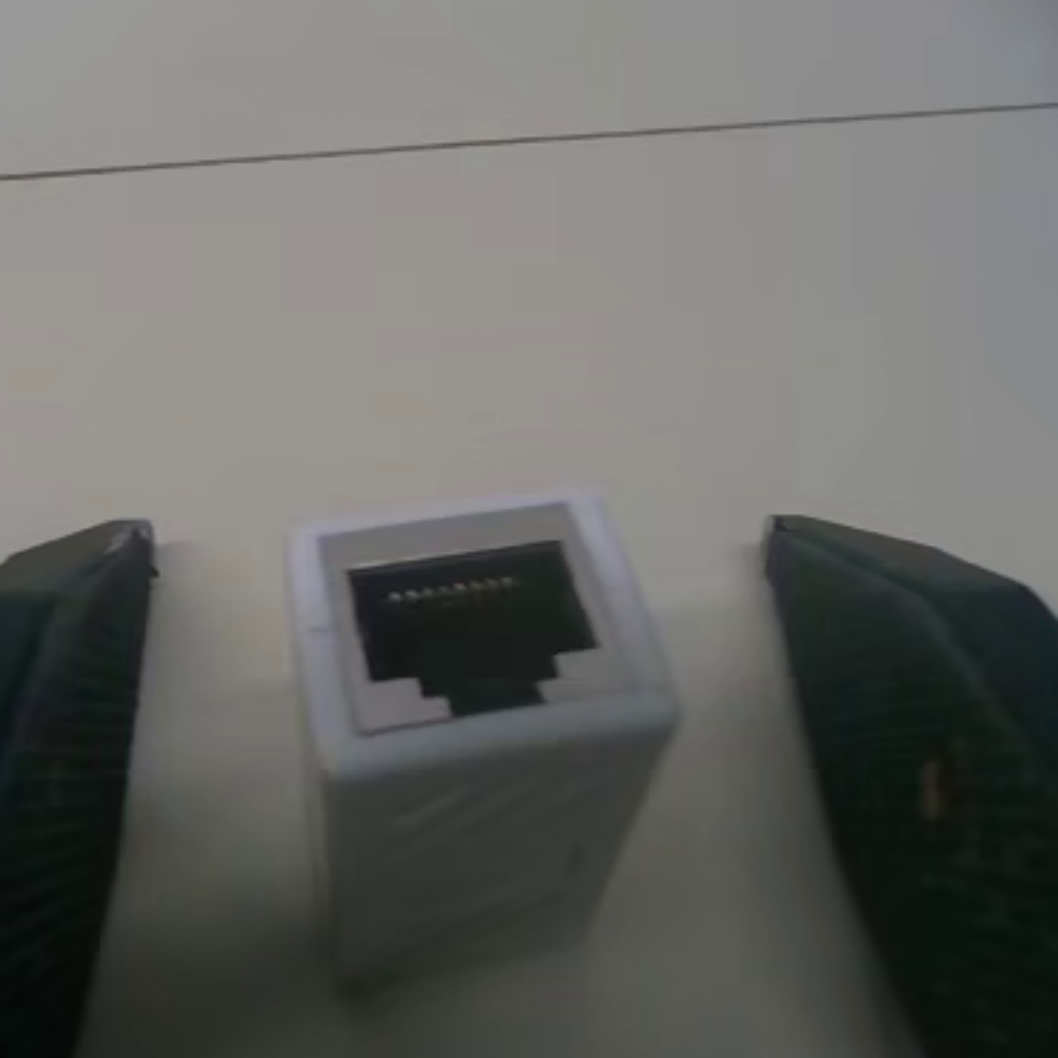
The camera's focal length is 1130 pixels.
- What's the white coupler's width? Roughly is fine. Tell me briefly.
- Approximately 2 cm.
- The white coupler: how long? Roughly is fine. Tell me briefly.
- close to 3 cm
